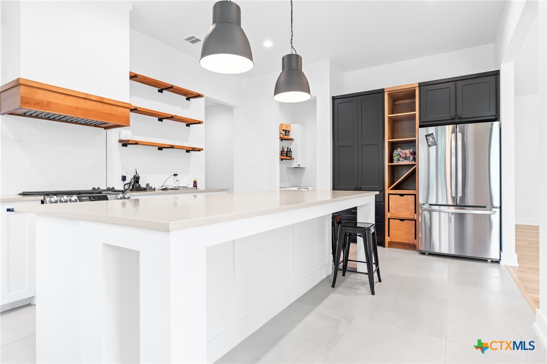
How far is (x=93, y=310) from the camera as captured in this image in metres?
1.22

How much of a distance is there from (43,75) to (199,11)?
184cm

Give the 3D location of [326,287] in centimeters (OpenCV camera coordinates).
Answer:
(51, 100, 284)

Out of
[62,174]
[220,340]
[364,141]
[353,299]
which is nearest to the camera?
[220,340]

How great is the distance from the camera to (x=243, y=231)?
129cm

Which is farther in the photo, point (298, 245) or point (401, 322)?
point (298, 245)

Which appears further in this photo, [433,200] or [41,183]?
[433,200]

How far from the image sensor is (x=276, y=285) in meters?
2.28

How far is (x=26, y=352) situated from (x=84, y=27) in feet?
9.55

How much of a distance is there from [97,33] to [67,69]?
0.56 m

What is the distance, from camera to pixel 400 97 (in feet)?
16.3

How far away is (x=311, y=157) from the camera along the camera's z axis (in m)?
7.06

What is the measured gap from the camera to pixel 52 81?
9.10 feet

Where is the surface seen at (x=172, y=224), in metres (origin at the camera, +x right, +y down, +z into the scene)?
(-0.31, 0.13, 0.93)

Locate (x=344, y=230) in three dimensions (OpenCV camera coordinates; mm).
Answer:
(698, 477, 2939)

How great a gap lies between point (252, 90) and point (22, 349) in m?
5.05

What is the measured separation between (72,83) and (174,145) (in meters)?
1.66

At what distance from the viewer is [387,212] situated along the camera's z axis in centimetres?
463

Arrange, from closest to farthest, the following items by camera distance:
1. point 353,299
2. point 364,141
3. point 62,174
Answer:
point 353,299 → point 62,174 → point 364,141

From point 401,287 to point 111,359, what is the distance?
8.26 ft

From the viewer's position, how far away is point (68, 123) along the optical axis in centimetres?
317

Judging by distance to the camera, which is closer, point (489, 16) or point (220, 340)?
point (220, 340)

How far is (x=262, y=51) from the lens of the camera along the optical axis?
4723 millimetres
